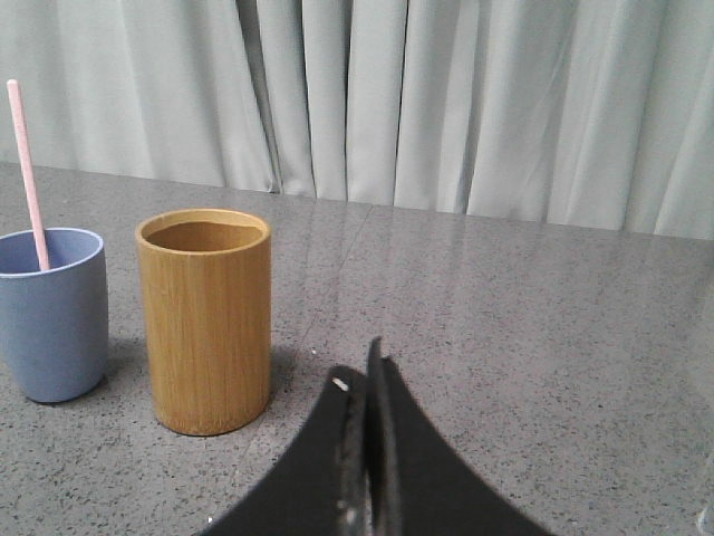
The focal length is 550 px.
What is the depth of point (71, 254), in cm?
40.0
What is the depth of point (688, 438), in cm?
38.5
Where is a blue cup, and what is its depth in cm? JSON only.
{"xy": [52, 309], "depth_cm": 34.9}
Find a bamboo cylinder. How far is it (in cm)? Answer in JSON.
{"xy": [204, 257], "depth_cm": 31.3}
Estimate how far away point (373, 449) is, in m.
0.09
